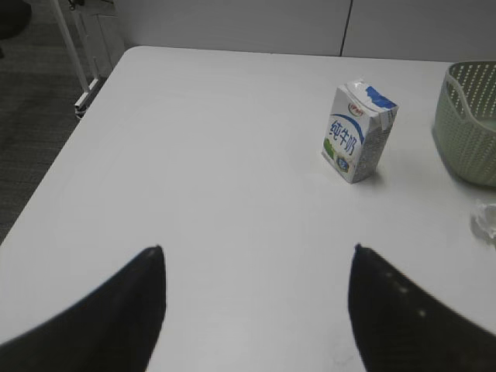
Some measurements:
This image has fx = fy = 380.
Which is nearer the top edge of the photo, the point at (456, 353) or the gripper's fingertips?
the gripper's fingertips
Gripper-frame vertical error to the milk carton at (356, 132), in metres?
0.034 metres down
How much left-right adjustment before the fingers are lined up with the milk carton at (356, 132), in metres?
0.118 metres right
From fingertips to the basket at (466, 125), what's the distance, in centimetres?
40.7 centimetres
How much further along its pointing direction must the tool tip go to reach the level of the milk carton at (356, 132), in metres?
0.325 metres
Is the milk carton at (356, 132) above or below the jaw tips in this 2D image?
above
